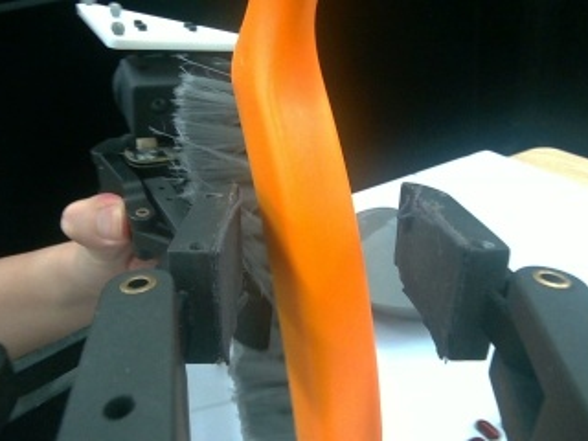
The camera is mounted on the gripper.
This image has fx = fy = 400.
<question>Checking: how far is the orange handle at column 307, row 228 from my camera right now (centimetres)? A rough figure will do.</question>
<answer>around 9 cm</answer>
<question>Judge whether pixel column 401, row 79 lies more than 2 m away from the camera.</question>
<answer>no</answer>
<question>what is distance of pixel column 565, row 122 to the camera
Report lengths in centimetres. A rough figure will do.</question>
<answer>around 129 cm</answer>
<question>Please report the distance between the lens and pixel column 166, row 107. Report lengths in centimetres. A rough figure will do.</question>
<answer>around 18 cm</answer>
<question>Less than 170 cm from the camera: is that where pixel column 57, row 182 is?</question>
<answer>yes</answer>
